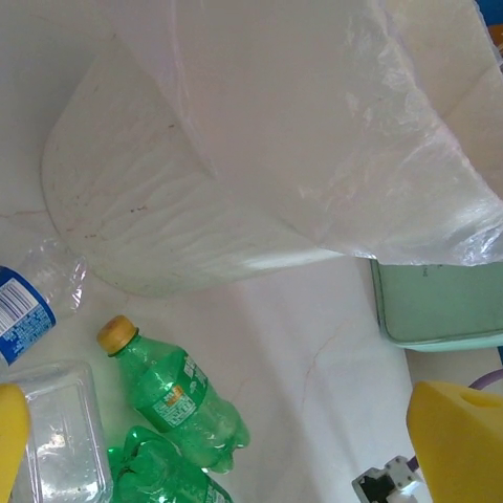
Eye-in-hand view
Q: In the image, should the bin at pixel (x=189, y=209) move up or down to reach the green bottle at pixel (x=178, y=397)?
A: down
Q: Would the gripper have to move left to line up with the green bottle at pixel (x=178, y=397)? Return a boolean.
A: True
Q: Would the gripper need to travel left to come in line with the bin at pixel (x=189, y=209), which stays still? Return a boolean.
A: True
